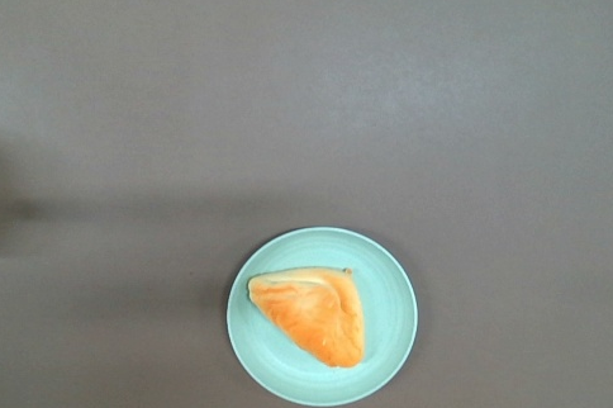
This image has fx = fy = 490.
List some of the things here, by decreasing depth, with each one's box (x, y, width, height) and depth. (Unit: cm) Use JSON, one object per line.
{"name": "light blue plate", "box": [227, 227, 191, 180], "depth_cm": 53.8}
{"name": "bread slice", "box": [248, 267, 117, 100], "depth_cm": 48.6}

